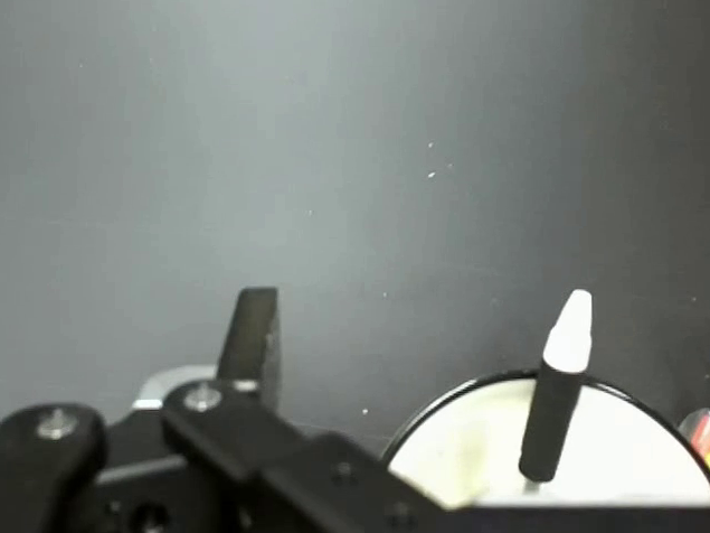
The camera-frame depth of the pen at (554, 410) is 0.202m.
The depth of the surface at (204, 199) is 0.315m.
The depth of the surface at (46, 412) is 0.109m.
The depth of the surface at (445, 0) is 0.344m.
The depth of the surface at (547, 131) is 0.328m.
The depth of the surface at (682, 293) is 0.311m.
